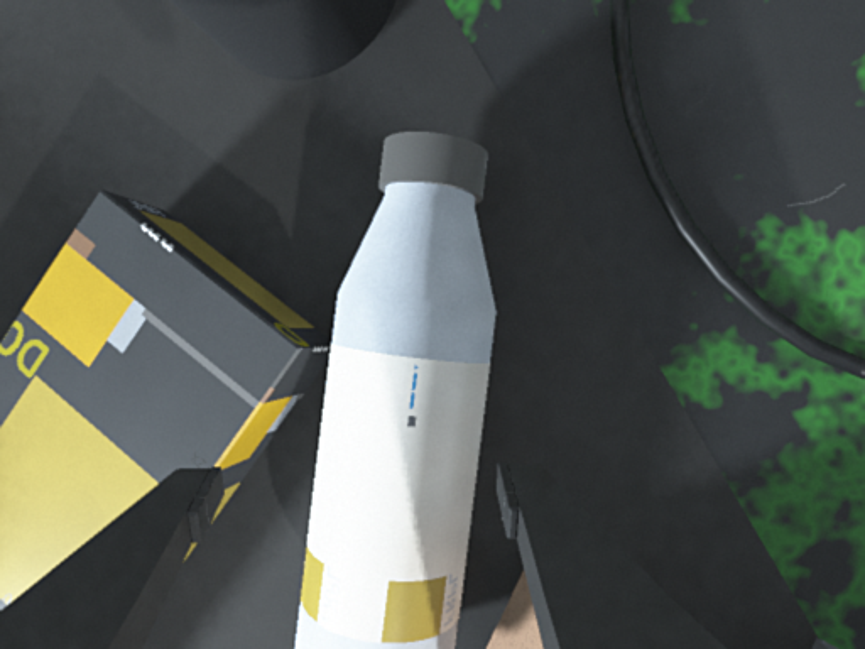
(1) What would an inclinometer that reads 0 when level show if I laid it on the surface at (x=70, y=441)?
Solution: 0 degrees
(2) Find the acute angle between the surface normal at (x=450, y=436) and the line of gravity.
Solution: 46 degrees
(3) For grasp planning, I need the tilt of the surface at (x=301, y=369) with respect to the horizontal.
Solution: 90 degrees
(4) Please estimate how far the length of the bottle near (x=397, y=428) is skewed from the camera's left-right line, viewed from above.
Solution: 83 degrees
